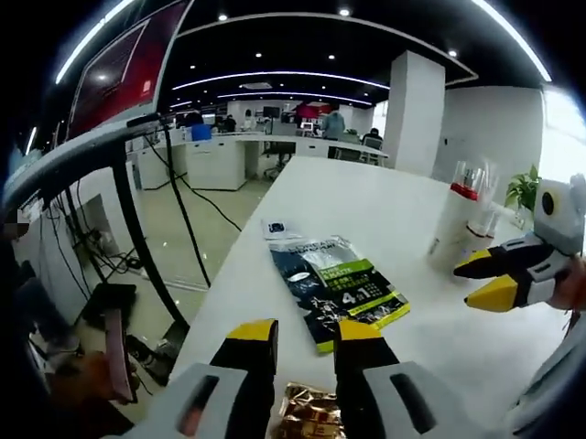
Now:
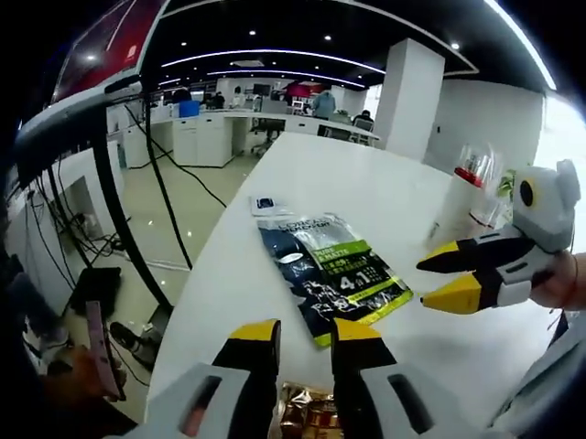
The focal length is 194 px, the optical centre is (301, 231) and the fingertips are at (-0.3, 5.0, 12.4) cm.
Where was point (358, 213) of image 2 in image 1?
[362, 234]
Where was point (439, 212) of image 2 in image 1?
[438, 228]
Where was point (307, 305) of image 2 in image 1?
[312, 317]
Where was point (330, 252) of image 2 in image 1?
[334, 271]
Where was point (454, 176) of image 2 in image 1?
[450, 193]
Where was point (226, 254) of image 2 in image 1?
[242, 273]
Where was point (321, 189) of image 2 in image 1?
[329, 213]
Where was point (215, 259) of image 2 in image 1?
[230, 278]
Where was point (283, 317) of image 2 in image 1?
[288, 327]
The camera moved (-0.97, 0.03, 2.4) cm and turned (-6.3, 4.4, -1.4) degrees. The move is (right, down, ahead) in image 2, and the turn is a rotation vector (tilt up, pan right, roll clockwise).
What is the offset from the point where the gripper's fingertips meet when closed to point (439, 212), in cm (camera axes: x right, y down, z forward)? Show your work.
In image 1: (438, 228)
Lens distortion: significant, but it mostly cancels in the depth
Without the rotation = (438, 228) rotated by (6.3, -4.4, 1.4) degrees = (418, 210)
Parallax in x = 418 - 439 = -21 px
Pixels from centre = 418 - 301 = 117 px
Depth = (focal length * move right - pixels from centre * move ahead) / parallax = (194 * (-0.97) - 117 * 2.4) / (-21) = (-188.18 - 280.8) / (-21) = -468.98 / (-21) = 22.3 cm
Right of the camera: about 19.6 cm
Down from the camera: about -2.6 cm
From the fingertips = (right, down, depth) - fingertips = (19.6, -2.6, 22.3) - (-0.3, 5.0, 12.4) = (19.9, -7.6, 9.9) cm
Between the fingers? no
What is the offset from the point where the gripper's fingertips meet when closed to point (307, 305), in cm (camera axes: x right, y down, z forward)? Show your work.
In image 1: (312, 317)
Lens distortion: small
Without the rotation = (312, 317) rotated by (6.3, -4.4, 1.4) degrees = (295, 293)
Parallax in x = 295 - 307 = -12 px
Pixels from centre = 295 - 301 = -6 px
Depth = (focal length * move right - pixels from centre * move ahead) / parallax = (194 * (-0.97) - (-6) * 2.4) / (-12) = (-188.18 - (-14.4)) / (-12) = -173.78 / (-12) = 14.5 cm
Right of the camera: about 0.5 cm
Down from the camera: about 5.9 cm
From the fingertips = (right, down, depth) - fingertips = (0.5, 5.9, 14.5) - (-0.3, 5.0, 12.4) = (0.8, 0.9, 2.1) cm
Between the fingers? no
